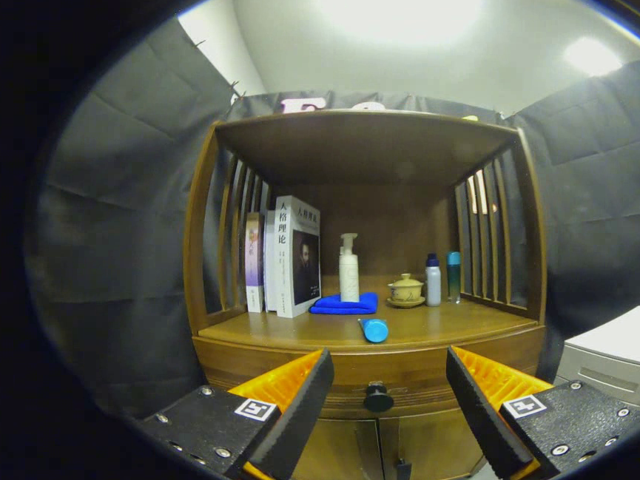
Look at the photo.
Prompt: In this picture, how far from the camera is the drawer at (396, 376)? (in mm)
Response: 257

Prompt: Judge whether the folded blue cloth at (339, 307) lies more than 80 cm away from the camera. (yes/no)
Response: No

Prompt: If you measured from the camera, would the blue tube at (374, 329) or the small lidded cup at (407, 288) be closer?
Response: blue tube

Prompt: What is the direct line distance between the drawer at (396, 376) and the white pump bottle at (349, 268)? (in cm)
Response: 30.7

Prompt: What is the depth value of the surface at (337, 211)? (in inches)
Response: 26.2

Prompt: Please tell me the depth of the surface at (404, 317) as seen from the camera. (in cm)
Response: 40.5

